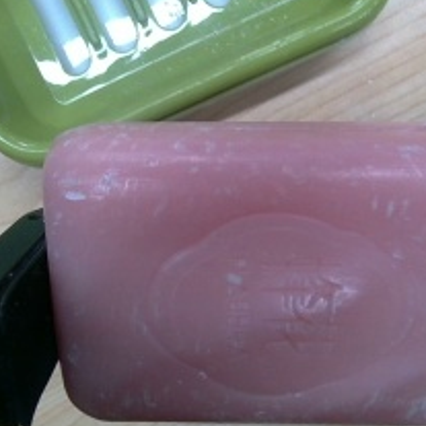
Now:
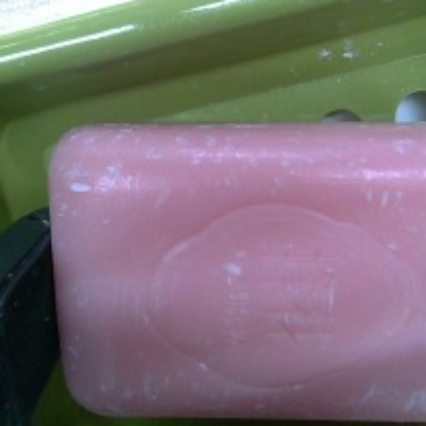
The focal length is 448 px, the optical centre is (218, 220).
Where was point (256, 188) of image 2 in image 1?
moved
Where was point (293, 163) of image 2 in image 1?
moved
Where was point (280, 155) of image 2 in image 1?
moved
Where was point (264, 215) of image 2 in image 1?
moved
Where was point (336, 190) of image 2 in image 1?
moved
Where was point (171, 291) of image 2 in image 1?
moved
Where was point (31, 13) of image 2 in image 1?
out of view
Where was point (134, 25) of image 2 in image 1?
out of view
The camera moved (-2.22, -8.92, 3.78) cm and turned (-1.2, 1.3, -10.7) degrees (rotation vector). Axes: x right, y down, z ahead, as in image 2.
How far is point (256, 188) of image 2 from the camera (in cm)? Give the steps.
Match in image 1: it moved, so can't triangulate
Depth by eye ≈ 6.6 cm
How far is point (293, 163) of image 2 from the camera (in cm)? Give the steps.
Match in image 1: it moved, so can't triangulate
Depth by eye ≈ 6.5 cm
